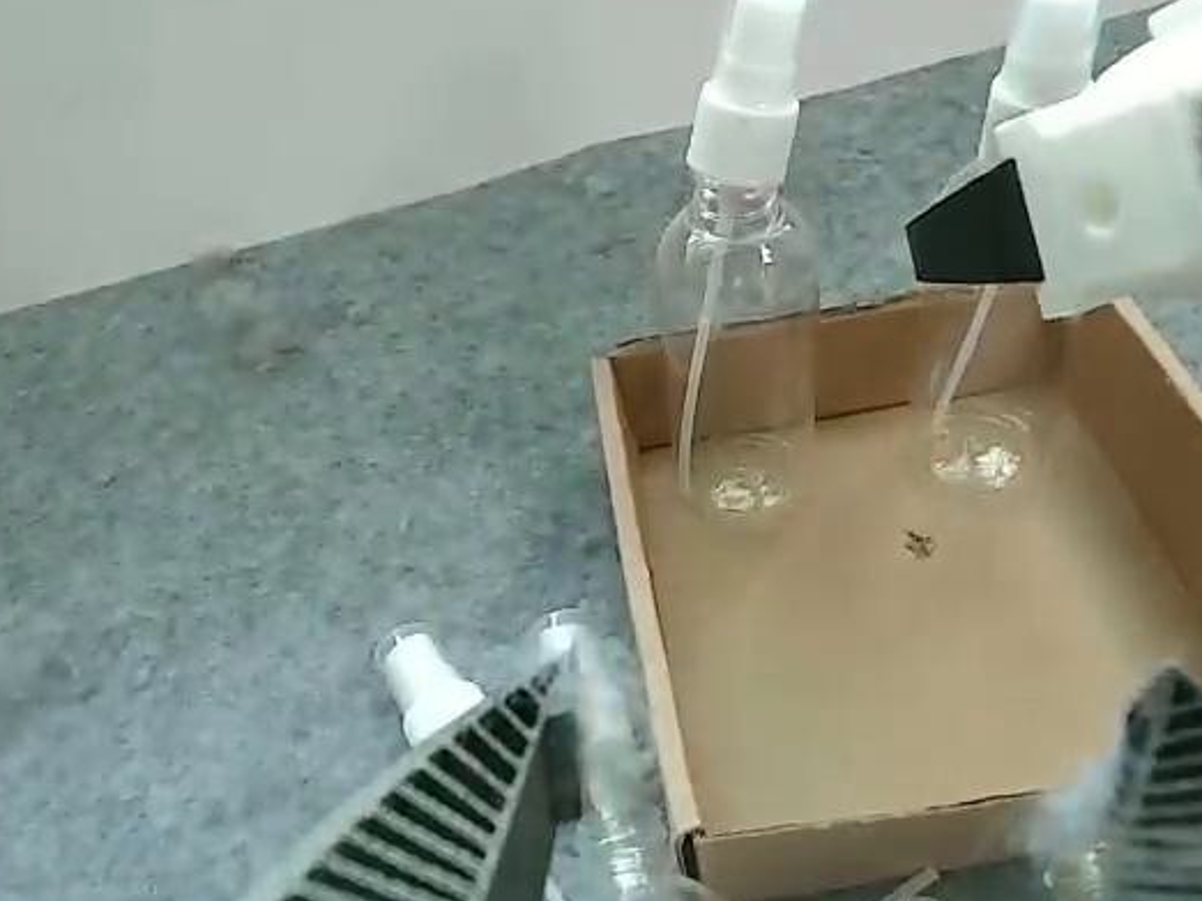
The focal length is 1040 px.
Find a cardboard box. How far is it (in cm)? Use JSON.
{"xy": [869, 703], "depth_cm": 26.4}
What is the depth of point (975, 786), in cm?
24.7
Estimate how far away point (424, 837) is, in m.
0.097
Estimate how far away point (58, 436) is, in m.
0.367
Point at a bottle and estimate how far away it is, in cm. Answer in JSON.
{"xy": [735, 259], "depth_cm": 24.6}
